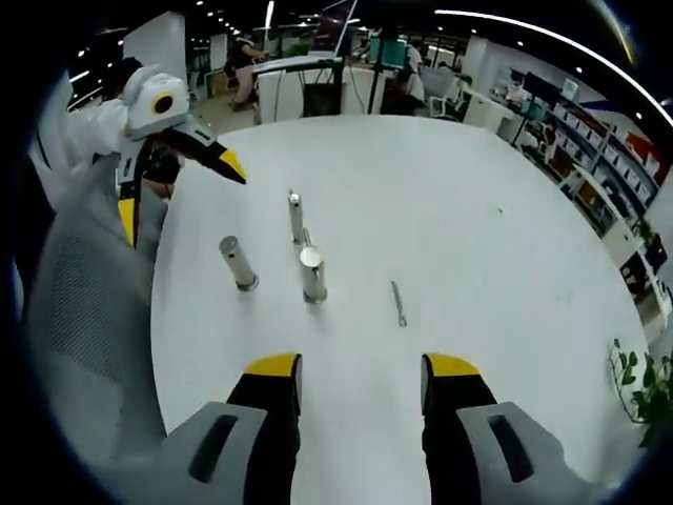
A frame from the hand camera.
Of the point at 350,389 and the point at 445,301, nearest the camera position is the point at 350,389.
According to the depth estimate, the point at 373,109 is 184.9cm from the camera.
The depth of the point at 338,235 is 27.4cm.
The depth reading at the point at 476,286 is 24.8cm.
